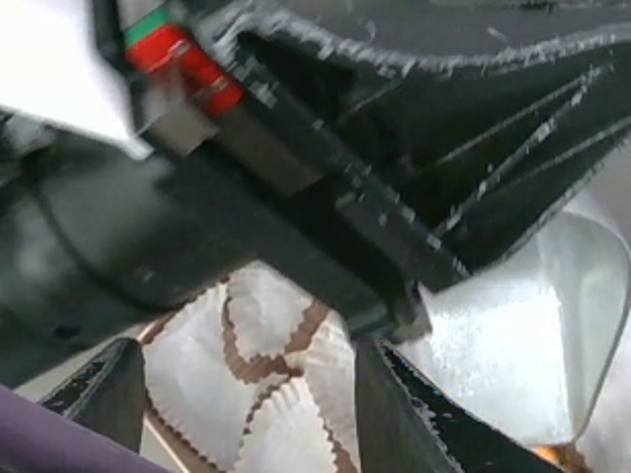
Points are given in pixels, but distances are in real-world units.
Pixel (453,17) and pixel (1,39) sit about 3.0 in from each other.
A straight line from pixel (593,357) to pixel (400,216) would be 5.3 in long.
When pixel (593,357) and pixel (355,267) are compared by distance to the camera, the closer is pixel (355,267).
